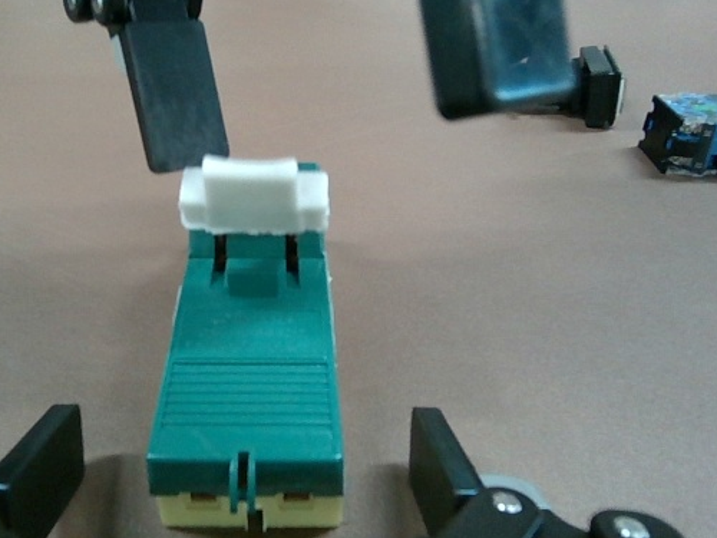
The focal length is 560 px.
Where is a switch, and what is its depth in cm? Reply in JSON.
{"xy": [247, 382], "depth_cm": 13.4}
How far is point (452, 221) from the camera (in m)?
0.243
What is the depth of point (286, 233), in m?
0.162
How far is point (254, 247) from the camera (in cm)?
17.0
